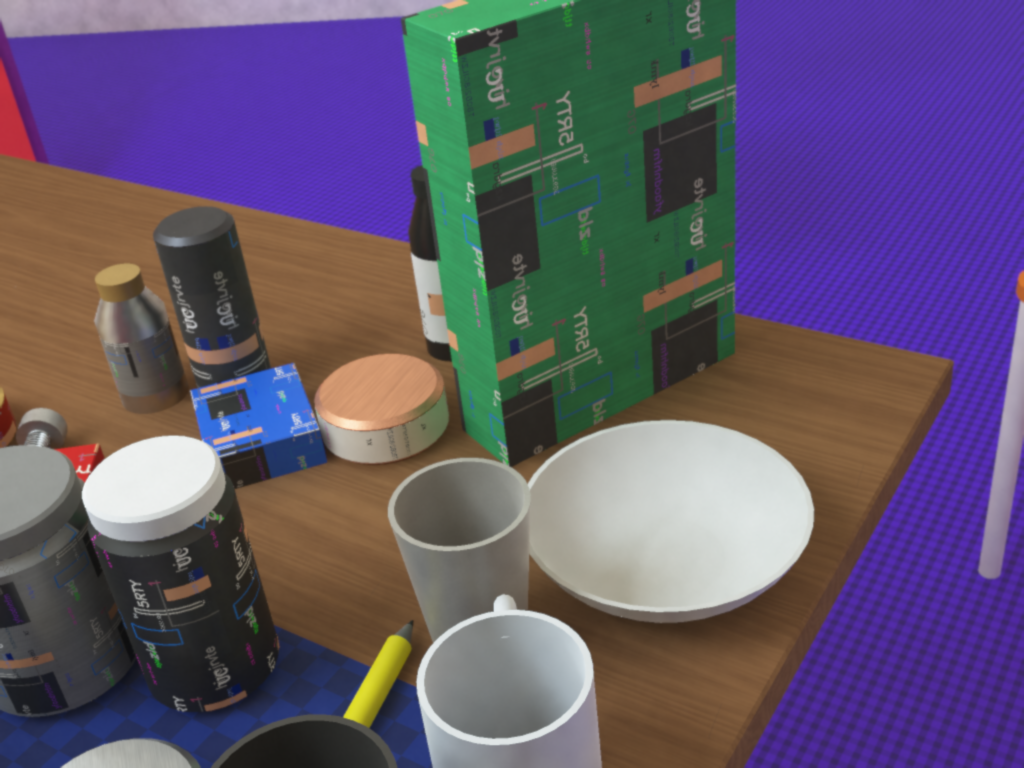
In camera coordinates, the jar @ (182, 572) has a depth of 570 millimetres.
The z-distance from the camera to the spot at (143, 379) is 846 millimetres.
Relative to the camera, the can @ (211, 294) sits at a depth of 803 millimetres.
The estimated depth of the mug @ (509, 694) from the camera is 567 millimetres.
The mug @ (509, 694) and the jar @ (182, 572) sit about 162 millimetres from each other.
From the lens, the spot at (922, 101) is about 3027 millimetres away.
